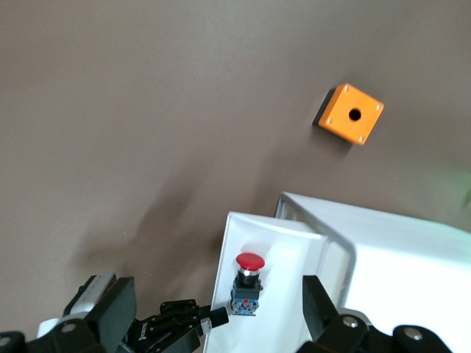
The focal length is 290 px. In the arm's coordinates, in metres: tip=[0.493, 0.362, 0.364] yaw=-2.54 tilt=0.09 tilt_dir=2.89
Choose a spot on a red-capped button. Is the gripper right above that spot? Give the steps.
Red-capped button: at (249, 261)
Spot straight below the gripper: (217, 173)
Offset right in the image ≈ 0.038 m
Offset up in the image ≈ -0.086 m
Image right, in the arm's axes = (cos(yaw), sin(yaw)) = (cos(-2.54), sin(-2.54)) = (-0.824, -0.566)
Image up, in the arm's axes = (-sin(yaw), cos(yaw)) = (0.566, -0.824)
Move = offset right × image right + offset up × image up = 0.038 × (-0.824, -0.566) + (-0.086) × (0.566, -0.824) = (-0.080, 0.049) m
Goal = tip + move = (0.493, 0.362) + (-0.080, 0.049) = (0.413, 0.411) m
Length of the move = √((-0.080)² + 0.049²) = 0.094 m
Lined up (within 0.02 m)? 0.094 ≥ 0.02, so no
